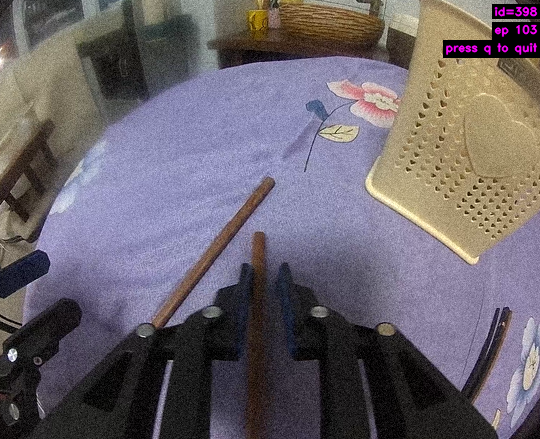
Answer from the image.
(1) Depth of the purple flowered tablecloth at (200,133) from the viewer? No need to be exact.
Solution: 202 millimeters or so.
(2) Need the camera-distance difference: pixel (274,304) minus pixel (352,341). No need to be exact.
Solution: 56 millimeters farther.
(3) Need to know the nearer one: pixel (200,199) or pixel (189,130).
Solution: Pixel (200,199).
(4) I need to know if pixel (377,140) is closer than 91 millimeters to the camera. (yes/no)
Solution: no
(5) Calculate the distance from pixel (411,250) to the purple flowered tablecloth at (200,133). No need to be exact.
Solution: Approximately 216 millimeters.
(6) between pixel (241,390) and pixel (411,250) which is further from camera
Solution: It's pixel (411,250).
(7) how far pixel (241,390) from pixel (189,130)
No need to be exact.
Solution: 230 millimeters
